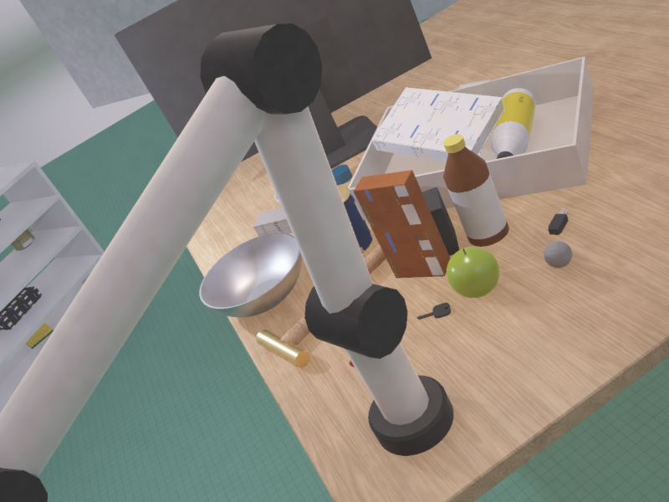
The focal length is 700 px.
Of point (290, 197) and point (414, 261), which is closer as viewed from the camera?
point (290, 197)

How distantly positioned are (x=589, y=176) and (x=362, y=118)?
0.658 meters

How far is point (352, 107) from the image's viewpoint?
174.9cm

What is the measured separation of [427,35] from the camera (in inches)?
75.70

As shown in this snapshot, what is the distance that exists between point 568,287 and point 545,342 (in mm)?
101

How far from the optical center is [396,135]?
4.234 ft

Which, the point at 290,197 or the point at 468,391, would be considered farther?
the point at 468,391

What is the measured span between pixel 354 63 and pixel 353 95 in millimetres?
71

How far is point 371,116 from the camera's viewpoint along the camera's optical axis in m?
1.655

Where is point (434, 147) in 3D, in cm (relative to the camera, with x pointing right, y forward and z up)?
(17.6, 123.3, 18.2)

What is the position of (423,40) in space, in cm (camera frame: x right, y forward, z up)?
(19.5, 153.2, 46.0)

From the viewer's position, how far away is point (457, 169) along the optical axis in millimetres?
1023

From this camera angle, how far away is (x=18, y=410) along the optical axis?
2.005 ft

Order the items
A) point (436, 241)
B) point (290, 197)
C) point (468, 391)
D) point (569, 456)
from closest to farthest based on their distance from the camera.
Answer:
point (290, 197) → point (468, 391) → point (436, 241) → point (569, 456)

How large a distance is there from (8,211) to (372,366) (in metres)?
2.296

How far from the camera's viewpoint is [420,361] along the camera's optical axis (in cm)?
95.1

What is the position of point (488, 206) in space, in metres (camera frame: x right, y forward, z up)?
(0.231, 1.049, 0.067)

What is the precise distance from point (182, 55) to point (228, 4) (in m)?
0.137

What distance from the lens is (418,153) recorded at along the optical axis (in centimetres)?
126.7

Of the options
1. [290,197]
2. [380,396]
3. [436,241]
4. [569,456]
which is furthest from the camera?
[569,456]

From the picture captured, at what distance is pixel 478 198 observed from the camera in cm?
103.8

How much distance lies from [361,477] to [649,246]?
48.9 centimetres
